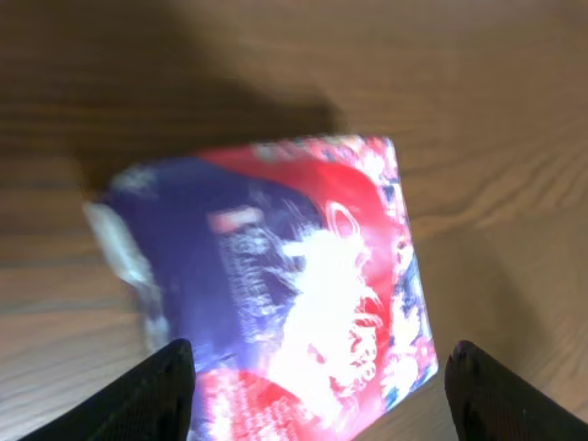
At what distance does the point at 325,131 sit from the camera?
228mm

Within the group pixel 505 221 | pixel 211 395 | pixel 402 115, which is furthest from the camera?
pixel 505 221

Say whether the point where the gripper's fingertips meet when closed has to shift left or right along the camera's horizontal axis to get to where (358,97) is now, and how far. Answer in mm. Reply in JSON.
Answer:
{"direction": "right", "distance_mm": 34}

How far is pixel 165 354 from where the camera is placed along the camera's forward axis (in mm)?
87

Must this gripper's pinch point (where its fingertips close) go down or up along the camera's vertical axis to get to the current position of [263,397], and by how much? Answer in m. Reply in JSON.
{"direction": "down", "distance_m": 0.029}

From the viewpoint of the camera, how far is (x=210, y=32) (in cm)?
19.3

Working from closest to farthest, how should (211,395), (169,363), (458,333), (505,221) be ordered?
(169,363) < (211,395) < (458,333) < (505,221)

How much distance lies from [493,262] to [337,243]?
21.5cm

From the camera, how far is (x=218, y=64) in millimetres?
195

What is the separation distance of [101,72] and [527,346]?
1.251 ft

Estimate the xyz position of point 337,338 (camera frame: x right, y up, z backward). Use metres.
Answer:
(0.018, -0.047, -0.157)

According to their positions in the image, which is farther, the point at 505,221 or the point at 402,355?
the point at 505,221

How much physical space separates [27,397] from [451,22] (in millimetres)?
336

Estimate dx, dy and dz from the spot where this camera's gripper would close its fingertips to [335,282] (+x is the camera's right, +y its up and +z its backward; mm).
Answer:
(11, 10, -61)

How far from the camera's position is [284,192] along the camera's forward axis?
0.491 ft

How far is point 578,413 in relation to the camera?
0.399 metres

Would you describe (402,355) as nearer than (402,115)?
Yes

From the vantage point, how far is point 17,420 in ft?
0.496

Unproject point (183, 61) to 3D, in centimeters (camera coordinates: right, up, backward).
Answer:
(-5.0, 7.3, -18.6)

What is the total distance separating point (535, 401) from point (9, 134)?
180 millimetres

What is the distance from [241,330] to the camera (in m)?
0.138

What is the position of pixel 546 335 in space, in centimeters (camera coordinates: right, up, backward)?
(24.3, -11.0, -36.4)

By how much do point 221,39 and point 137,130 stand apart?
0.062m

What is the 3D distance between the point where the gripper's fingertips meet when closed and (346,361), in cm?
7.1

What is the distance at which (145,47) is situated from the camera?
0.581 feet

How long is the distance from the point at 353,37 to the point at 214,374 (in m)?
0.204

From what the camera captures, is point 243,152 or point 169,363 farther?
point 243,152
